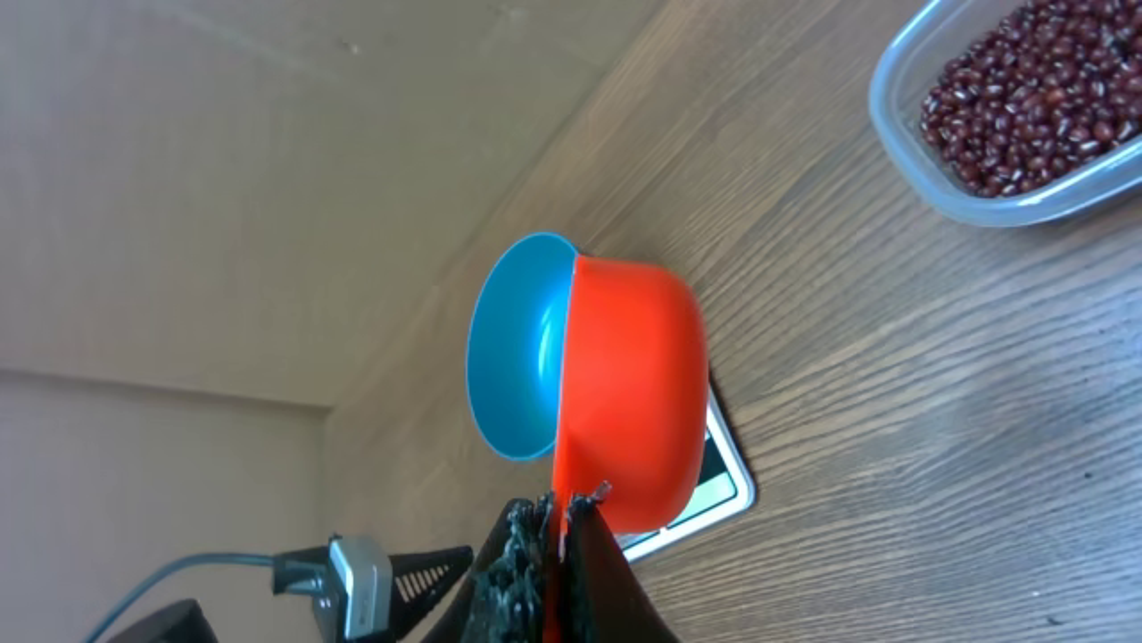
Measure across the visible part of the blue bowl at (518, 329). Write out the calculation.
Physical size ≈ 16.5 cm
Opposite edges: (504, 457), (530, 237)
Apparent size = √((530 - 504)² + (457 - 237)²) = 222 px
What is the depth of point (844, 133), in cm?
36.6
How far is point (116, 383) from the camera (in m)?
0.848
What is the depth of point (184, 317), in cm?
75.6
